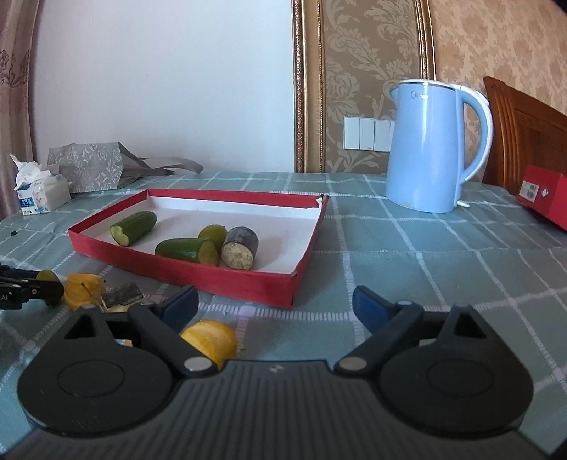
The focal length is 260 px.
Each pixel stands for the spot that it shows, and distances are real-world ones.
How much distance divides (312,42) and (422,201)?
49.5cm

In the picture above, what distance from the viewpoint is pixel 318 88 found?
2.039 feet

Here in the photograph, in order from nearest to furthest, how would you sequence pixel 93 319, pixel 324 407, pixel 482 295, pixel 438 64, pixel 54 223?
pixel 324 407 < pixel 93 319 < pixel 482 295 < pixel 54 223 < pixel 438 64

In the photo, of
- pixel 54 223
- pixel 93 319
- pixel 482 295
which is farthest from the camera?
pixel 54 223

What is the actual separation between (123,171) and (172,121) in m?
0.31

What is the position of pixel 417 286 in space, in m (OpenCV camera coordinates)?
(0.139, 0.061, 0.226)

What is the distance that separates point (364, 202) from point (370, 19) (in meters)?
0.55

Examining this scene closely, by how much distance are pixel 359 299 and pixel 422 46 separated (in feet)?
2.54

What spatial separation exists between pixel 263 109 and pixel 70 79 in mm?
864

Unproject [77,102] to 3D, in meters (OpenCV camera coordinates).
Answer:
(-0.805, -0.495, 0.767)

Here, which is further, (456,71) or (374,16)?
(456,71)

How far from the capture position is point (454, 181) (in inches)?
15.03

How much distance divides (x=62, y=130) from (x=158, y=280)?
109.7 centimetres

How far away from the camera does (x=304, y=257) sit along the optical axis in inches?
8.86

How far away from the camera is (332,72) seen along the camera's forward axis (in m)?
0.61

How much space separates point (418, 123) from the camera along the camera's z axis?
14.97 inches

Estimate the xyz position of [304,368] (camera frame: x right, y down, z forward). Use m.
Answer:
(0.007, 0.034, 0.054)

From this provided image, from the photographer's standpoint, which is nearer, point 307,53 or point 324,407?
point 324,407

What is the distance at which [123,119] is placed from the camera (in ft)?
2.59

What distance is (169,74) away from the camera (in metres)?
0.72

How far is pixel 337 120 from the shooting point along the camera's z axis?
0.66 meters

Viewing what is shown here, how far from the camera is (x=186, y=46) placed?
678mm

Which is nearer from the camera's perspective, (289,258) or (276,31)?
(289,258)
